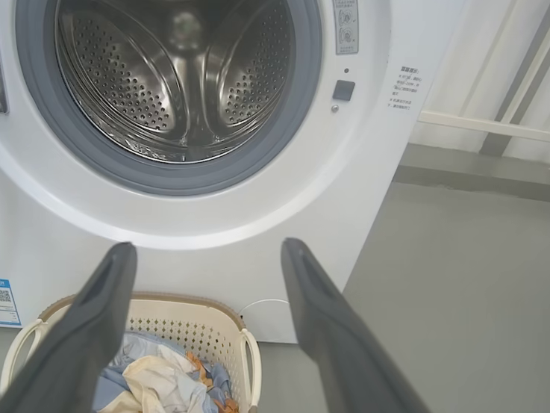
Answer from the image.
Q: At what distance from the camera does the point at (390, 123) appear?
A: The point at (390, 123) sits about 44.1 centimeters away.
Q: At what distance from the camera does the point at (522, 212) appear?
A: The point at (522, 212) sits about 136.6 centimeters away.
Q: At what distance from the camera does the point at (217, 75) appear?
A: The point at (217, 75) sits about 43.5 centimeters away.
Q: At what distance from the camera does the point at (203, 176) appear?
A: The point at (203, 176) sits about 45.9 centimeters away.
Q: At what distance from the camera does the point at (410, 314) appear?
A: The point at (410, 314) sits about 81.4 centimeters away.
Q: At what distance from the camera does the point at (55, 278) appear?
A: The point at (55, 278) sits about 48.6 centimeters away.
